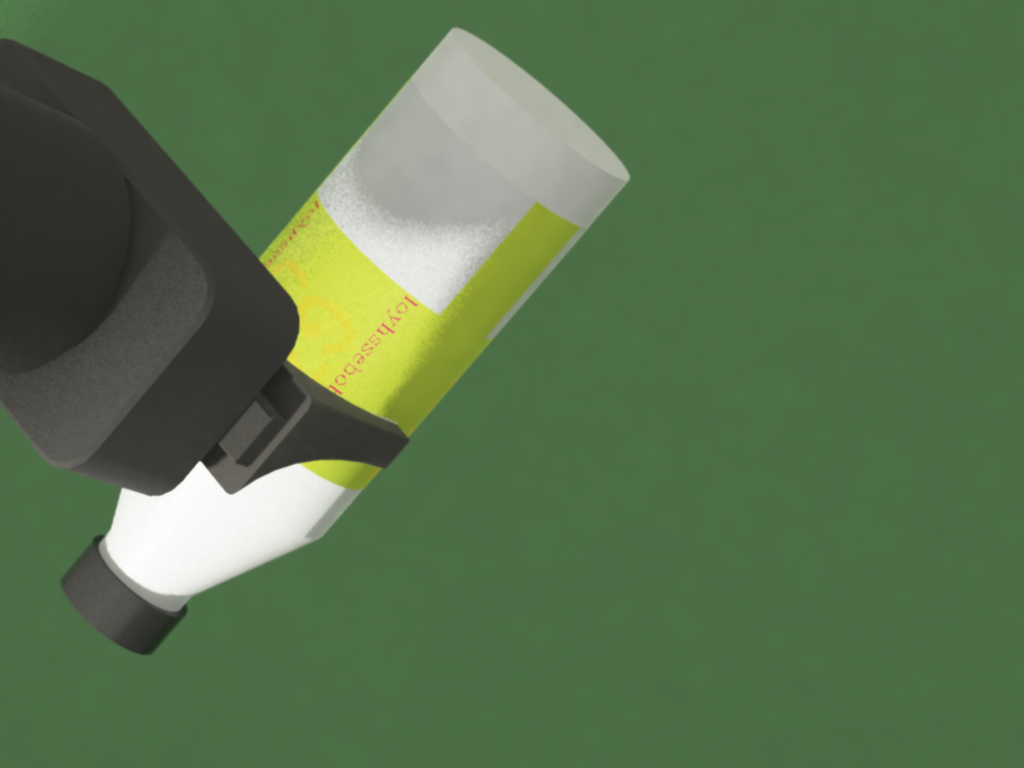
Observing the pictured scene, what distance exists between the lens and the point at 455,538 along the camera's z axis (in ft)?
6.415

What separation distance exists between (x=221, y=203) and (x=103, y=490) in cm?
18.3

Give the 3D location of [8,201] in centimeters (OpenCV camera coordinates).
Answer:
(-10.2, -3.7, 69.8)

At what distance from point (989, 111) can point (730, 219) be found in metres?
0.162

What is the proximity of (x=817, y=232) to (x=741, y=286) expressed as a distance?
0.054 meters

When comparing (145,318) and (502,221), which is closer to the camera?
(145,318)

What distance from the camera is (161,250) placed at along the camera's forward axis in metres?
0.730

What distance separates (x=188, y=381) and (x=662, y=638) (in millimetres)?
1215

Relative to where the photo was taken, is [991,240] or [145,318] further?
[991,240]

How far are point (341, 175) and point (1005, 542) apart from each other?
1.151 metres

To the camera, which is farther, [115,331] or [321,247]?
[321,247]

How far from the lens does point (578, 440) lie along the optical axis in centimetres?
196.2

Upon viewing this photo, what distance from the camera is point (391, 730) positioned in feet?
6.338

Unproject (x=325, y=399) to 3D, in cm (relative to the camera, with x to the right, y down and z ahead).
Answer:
(-4.2, 0.4, 78.1)

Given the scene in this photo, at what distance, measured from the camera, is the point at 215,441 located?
75.3 cm

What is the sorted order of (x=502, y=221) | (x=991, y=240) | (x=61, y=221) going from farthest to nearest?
(x=991, y=240) → (x=502, y=221) → (x=61, y=221)

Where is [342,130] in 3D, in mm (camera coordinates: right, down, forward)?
(-100, -149, 2022)

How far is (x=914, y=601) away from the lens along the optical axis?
1.920m

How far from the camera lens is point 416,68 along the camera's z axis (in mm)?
2027

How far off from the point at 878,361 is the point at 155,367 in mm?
1263

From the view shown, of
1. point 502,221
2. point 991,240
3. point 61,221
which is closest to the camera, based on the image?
point 61,221

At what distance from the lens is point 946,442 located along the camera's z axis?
6.364 feet

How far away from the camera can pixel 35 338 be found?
72.4 cm
